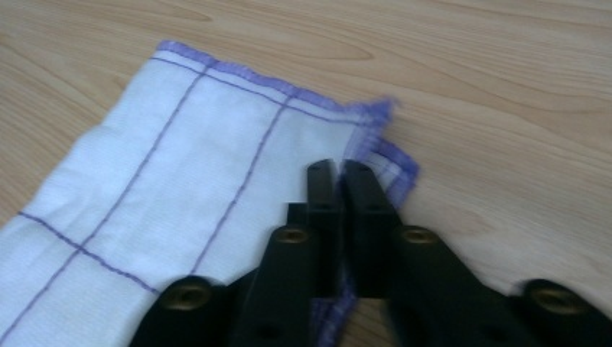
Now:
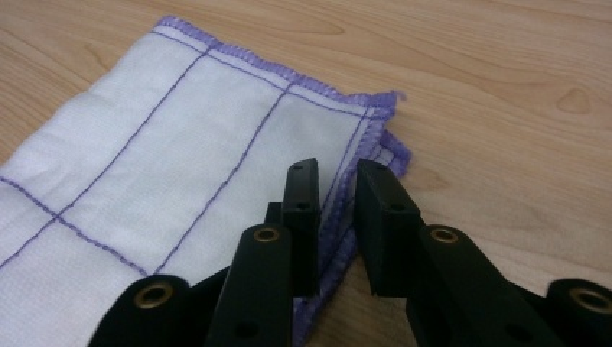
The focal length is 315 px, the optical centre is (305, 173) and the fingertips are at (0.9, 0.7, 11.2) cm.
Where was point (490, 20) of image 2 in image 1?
[530, 39]
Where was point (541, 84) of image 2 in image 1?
[594, 112]
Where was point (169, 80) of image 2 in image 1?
[171, 104]
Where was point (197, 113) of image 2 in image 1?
[201, 135]
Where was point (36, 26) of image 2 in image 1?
[68, 61]
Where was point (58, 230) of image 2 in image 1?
[82, 261]
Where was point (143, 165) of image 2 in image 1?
[155, 191]
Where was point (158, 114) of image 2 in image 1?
[164, 140]
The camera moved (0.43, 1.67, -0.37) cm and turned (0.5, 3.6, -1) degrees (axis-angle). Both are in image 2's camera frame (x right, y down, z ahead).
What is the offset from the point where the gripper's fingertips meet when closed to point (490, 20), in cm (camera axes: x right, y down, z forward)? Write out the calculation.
In image 1: (530, 39)
Lens distortion: small
With the camera's turn undone = (530, 39) rotated by (-0.5, -3.6, 1) degrees = (503, 51)
Parallax in y = 51 - 20 = 31 px
Pixels from centre = 51 - 173 = -122 px
Depth = (focal length * move down - pixels from centre * move ahead) / parallax = (315 * 1.67 - (-122) * (-0.37)) / 31 = (526.05 - 45.14) / 31 = 480.91 / 31 = 15.5 cm
Right of the camera = (x - centre x) * depth / focal length = (490 - 305) * 15.5 / 315 = 9.1 cm
Down from the camera = (y - centre y) * depth / focal length = (20 - 173) * 15.5 / 315 = -7.5 cm
Offset = (right, down, depth) - fingertips = (9.1, -7.5, 15.5) - (0.9, 0.7, 11.2) = (8.2, -8.2, 4.3) cm
Would closing now pinch that exact spot? no
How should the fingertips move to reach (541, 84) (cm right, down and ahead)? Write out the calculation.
In image 1: (594, 112)
Lens distortion: small
With the camera's turn undone = (594, 112) rotated by (-0.5, -3.6, 1) degrees = (560, 123)
Parallax in y = 123 - 84 = 39 px
Pixels from centre = 123 - 173 = -50 px
Depth = (focal length * move down - pixels from centre * move ahead) / parallax = (315 * 1.67 - (-50) * (-0.37)) / 39 = (526.05 - 18.5) / 39 = 507.55 / 39 = 13.0 cm
Right of the camera: about 9.9 cm
Down from the camera: about -3.7 cm
Offset = (right, down, depth) - fingertips = (9.9, -3.7, 13.0) - (0.9, 0.7, 11.2) = (9.0, -4.4, 1.8) cm
Would closing now pinch that exact spot? no
